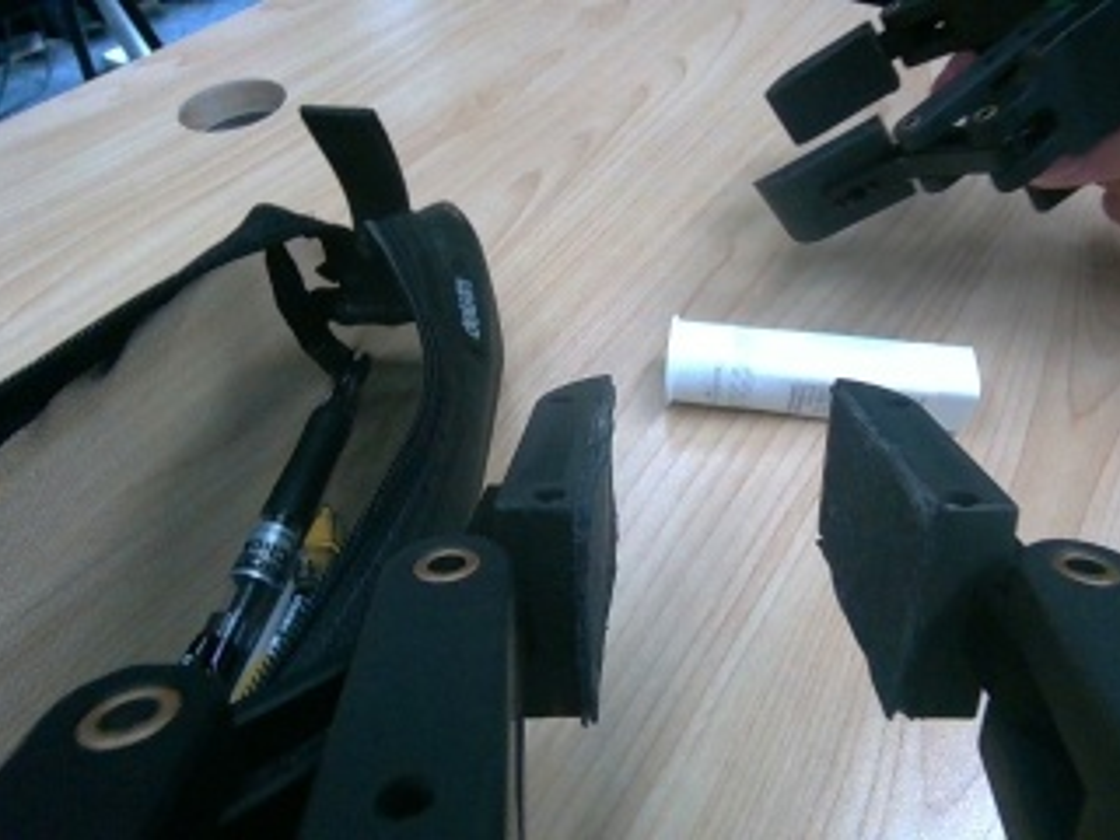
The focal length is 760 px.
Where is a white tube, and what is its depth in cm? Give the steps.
Position in the image: (736, 365)
Edges: (670, 361), (977, 391)
Span in the image = sqrt((977 - 670)**2 + (391 - 361)**2) = 308 px
Actual span ~ 8.6 cm
Distance from the camera = focal length * actual span / span in the image = 760 * 8.6 / 308 = 21.2 cm
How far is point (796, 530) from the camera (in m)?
0.207
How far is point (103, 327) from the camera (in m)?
0.153
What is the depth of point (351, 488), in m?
0.218
